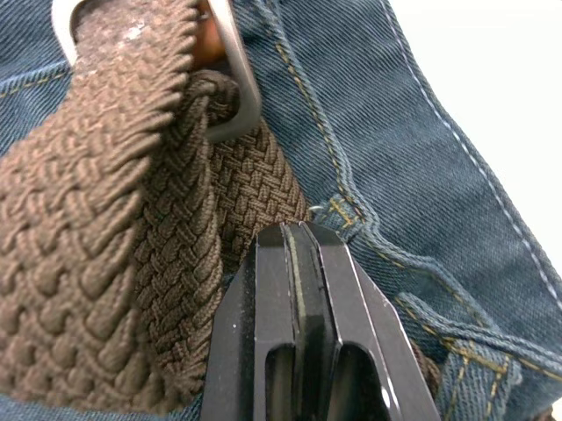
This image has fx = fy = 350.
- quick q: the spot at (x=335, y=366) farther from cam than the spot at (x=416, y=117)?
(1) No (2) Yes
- 1
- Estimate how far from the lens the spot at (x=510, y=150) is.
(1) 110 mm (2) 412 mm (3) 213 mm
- 1
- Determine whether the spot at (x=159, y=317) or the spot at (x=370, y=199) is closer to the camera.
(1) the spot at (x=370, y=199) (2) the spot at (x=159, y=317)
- 2
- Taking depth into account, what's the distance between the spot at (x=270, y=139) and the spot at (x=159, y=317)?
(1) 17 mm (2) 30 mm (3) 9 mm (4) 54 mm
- 4
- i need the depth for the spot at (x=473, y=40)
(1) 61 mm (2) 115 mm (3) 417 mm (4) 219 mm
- 2
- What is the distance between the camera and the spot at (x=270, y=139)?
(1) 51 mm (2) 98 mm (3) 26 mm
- 2
